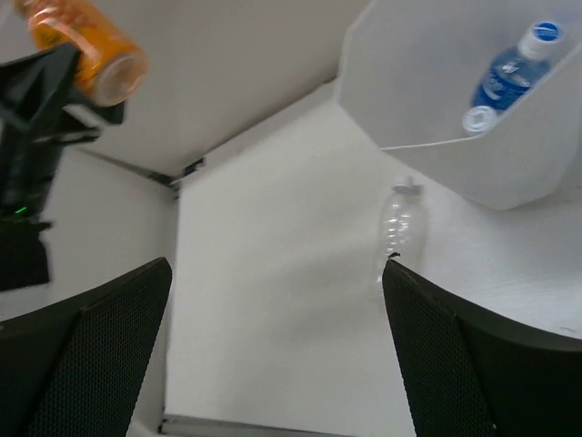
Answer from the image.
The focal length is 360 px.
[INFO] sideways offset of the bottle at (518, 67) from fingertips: 0.259 m to the right
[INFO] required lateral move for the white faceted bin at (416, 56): right
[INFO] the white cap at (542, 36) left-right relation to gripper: right
